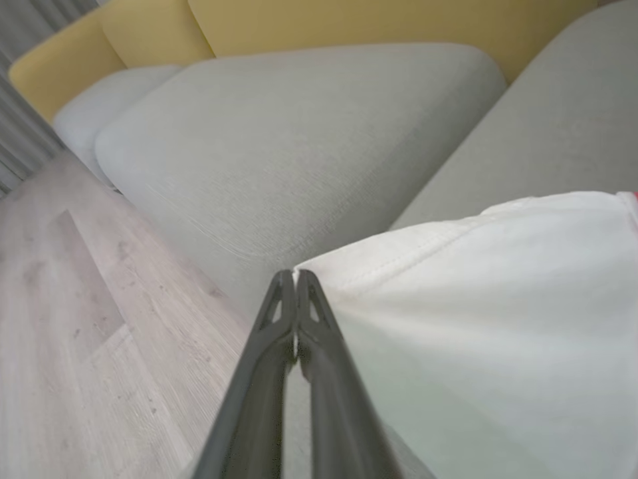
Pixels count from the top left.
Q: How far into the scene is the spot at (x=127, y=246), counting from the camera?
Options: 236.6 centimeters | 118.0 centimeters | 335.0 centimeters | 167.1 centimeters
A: 118.0 centimeters
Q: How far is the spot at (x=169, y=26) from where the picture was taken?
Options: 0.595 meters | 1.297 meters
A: 1.297 meters
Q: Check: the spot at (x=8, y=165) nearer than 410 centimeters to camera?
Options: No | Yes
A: Yes
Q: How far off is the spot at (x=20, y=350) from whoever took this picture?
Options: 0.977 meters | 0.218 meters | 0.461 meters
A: 0.977 meters
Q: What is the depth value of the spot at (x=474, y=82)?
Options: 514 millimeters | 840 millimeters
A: 514 millimeters
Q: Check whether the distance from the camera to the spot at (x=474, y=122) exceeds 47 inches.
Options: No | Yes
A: No
